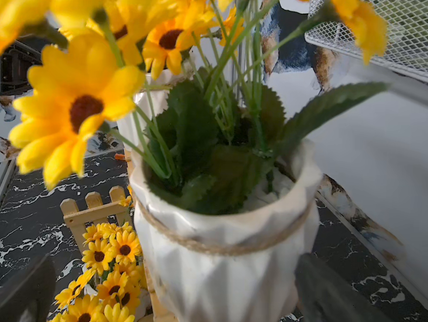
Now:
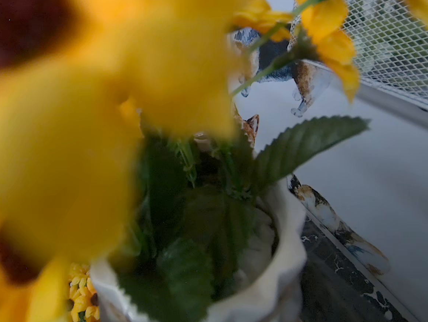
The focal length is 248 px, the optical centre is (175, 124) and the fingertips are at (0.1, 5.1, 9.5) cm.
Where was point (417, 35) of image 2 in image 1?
[425, 14]
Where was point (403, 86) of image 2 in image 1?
[413, 63]
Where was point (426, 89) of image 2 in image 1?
out of view
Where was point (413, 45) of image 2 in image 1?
[422, 24]
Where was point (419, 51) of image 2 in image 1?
[427, 29]
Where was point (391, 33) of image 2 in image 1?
[401, 14]
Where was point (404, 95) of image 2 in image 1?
[413, 72]
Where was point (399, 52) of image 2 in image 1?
[409, 32]
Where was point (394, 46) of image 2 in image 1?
[405, 25]
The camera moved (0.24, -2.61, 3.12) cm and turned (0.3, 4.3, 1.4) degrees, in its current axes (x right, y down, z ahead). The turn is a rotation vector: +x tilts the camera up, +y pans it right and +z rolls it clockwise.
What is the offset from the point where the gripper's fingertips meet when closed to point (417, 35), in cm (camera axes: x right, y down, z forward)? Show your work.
In image 1: (425, 14)
Lens distortion: small
Corrected for the turn = (425, 14) rotated by (-0.3, -4.3, -1.4) degrees = (387, 17)
Parallax in x = 387 - 417 = -30 px
Pixels from centre = 387 - 175 = 212 px
Depth = (focal length × move right - pixels from centre × move ahead) / parallax = (248 × 0.24 - 212 × 3.12) / (-30) = (59.52 - 661.44) / (-30) = -601.92 / (-30) = 20.1 cm
Right of the camera ≈ 19.7 cm
Down from the camera ≈ -6.8 cm
Offset = (right, down, depth) - fingertips = (19.7, -6.8, 20.1) - (0.1, 5.1, 9.5) = (19.6, -11.9, 10.6) cm
Between the fingers? no
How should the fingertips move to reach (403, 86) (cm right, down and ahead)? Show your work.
In image 1: (413, 63)
Lens distortion: small
Corrected for the turn = (413, 63) rotated by (-0.3, -4.3, -1.4) degrees = (378, 63)
Parallax in x = 378 - 403 = -25 px
Pixels from centre = 378 - 175 = 203 px
Depth = (focal length × move right - pixels from centre × move ahead) / parallax = (248 × 0.24 - 203 × 3.12) / (-25) = (59.52 - 633.36) / (-25) = -573.84 / (-25) = 23.0 cm
Right of the camera ≈ 21.3 cm
Down from the camera ≈ -3.3 cm
Offset = (right, down, depth) - fingertips = (21.3, -3.3, 23.0) - (0.1, 5.1, 9.5) = (21.2, -8.4, 13.5) cm
Between the fingers? no
